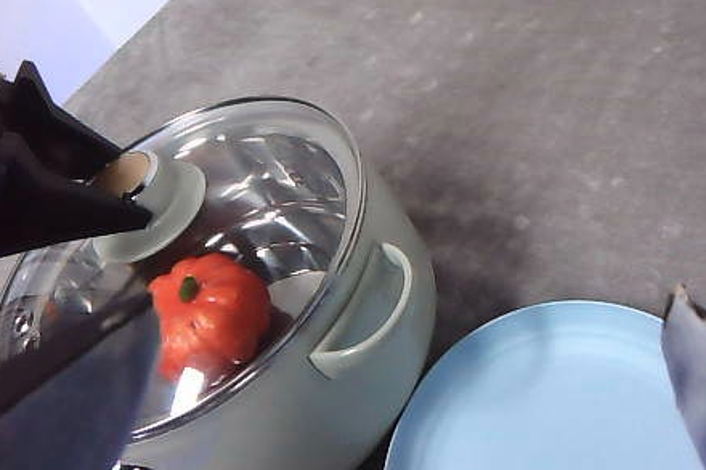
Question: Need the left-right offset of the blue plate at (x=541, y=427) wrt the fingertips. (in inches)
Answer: Just about 2.8 inches right.

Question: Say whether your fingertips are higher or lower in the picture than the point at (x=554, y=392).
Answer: In the picture, the fingertips appear higher than the point at (x=554, y=392).

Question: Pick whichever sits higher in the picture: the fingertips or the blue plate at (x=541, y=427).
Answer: In the picture, the fingertips appear higher than the blue plate at (x=541, y=427).

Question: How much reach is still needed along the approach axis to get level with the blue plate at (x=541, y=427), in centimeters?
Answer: Roughly 21.0 centimeters.

